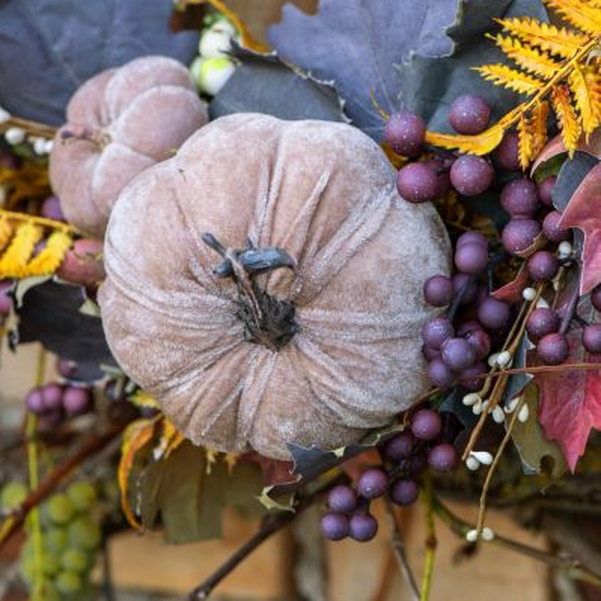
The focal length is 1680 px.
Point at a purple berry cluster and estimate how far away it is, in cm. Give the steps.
Pixel: (392, 475)
Edges: (326, 536), (454, 419)
Size in the image = sqrt((454 - 326)^2 + (536 - 419)^2) = 173 px
Real size ≈ 6.0 cm
Distance = focal length * real size / size in the image = 1680 * 6.0 / 173 = 58.3 cm
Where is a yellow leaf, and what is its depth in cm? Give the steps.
Pixel: (128, 457)
Edges: (130, 524), (140, 419)
Size in the image = sqrt((140 - 130)^2 + (524 - 419)^2) = 105 px
Real size ≈ 4.0 cm
Distance = focal length * real size / size in the image = 1680 * 4.0 / 105 = 64.0 cm
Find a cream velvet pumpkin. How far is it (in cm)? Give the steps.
Pixel: (303, 305)
Edges: (176, 154), (375, 425)
Size in the image = sqrt((375 - 176)^2 + (425 - 154)^2) = 336 px
Real size ≈ 10.9 cm
Distance = focal length * real size / size in the image = 1680 * 10.9 / 336 = 54.5 cm
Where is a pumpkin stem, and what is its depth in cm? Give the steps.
Pixel: (253, 297)
Edges: (208, 232), (282, 347)
Size in the image = sqrt((282 - 208)^2 + (347 - 232)^2) = 137 px
Real size ≈ 4.3 cm
Distance = focal length * real size / size in the image = 1680 * 4.3 / 137 = 52.7 cm
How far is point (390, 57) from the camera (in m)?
0.586
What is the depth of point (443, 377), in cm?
53.5
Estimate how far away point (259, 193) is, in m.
0.544
